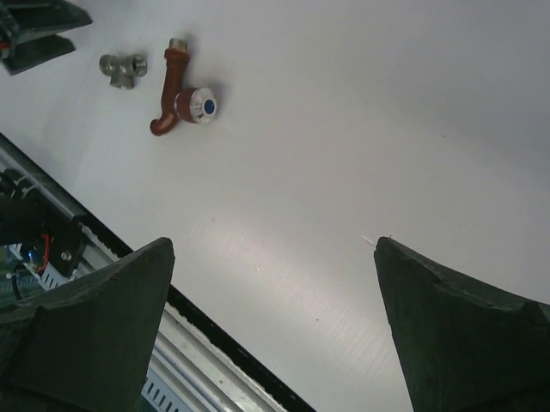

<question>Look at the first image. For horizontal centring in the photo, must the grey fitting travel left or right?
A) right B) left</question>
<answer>A) right</answer>
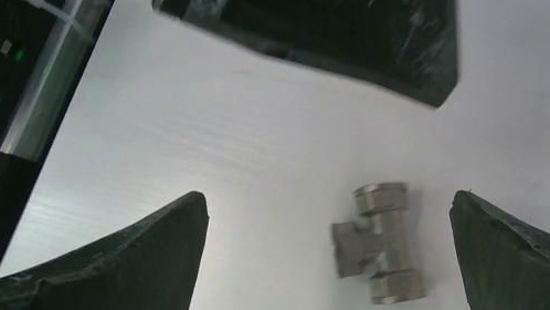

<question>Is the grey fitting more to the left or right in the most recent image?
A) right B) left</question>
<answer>A) right</answer>
